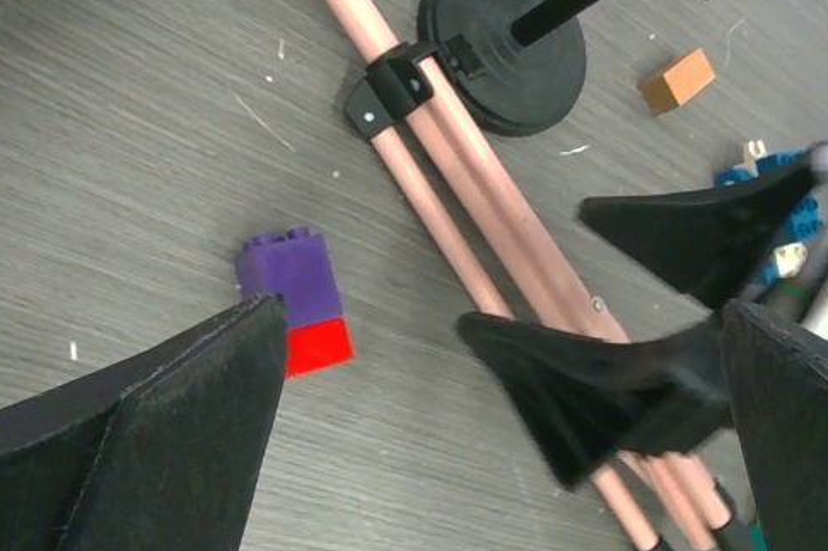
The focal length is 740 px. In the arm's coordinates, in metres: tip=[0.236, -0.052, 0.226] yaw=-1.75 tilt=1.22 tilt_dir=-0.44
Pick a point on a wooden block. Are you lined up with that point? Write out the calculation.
Wooden block: pixel (673, 87)
Where the gripper would land if lowered vertically: (222, 373)
Offset right in the picture ≈ 0.261 m
Offset up in the picture ≈ 0.196 m
Picture right, in the arm's axes = (cos(yaw), sin(yaw)) = (cos(-1.75), sin(-1.75)) = (-0.178, -0.984)
Picture up, in the arm's axes = (-sin(yaw), cos(yaw)) = (0.984, -0.178)
Move = offset right · picture right + offset up · picture up = 0.261 · (-0.178, -0.984) + 0.196 · (0.984, -0.178) = (0.146, -0.292) m
New position = tip + move = (0.236, -0.052) + (0.146, -0.292) = (0.382, -0.344) m
Distance to move = √(0.146² + (-0.292)²) = 0.326 m
Lined up (within 0.02 m)? 0.326 ≥ 0.02, so no
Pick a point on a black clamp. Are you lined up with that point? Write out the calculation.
Black clamp: pixel (391, 91)
Where the gripper would land if lowered vertically: (222, 373)
Offset right in the picture ≈ 0.060 m
Offset up in the picture ≈ 0.139 m
Picture right, in the arm's axes = (cos(yaw), sin(yaw)) = (cos(-1.75), sin(-1.75)) = (-0.178, -0.984)
Picture up, in the arm's axes = (-sin(yaw), cos(yaw)) = (0.984, -0.178)
Move = offset right · picture right + offset up · picture up = 0.060 · (-0.178, -0.984) + 0.139 · (0.984, -0.178) = (0.126, -0.084) m
New position = tip + move = (0.236, -0.052) + (0.126, -0.084) = (0.362, -0.136) m
Distance to move = √(0.126² + (-0.084)²) = 0.151 m
Lined up (within 0.02 m)? 0.151 ≥ 0.02, so no
